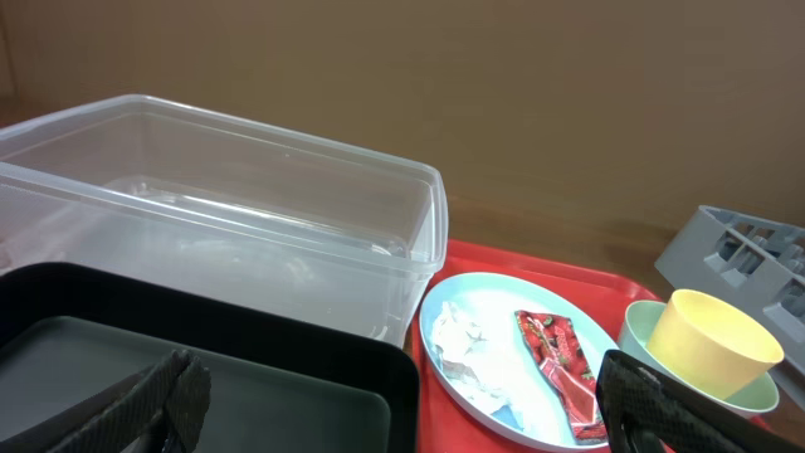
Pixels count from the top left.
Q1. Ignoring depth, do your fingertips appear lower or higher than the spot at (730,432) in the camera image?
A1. The fingertips are higher in the camera image.

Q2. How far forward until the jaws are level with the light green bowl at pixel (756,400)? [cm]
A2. 15.8 cm or so.

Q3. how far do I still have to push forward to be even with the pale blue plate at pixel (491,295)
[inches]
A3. The pale blue plate at pixel (491,295): 10.6 in.

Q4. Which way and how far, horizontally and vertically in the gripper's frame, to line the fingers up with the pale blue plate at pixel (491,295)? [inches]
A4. To center the pale blue plate at pixel (491,295) on the tool axis, the gripper moves 3.5 in right and 6.7 in down.

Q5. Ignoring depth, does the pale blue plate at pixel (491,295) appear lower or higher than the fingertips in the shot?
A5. In the shot, the pale blue plate at pixel (491,295) appears higher than the fingertips.

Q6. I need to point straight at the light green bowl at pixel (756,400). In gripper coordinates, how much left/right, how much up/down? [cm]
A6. Aligning the claw with the light green bowl at pixel (756,400) in the gripper's frame takes 28.1 cm right and 19.2 cm down.

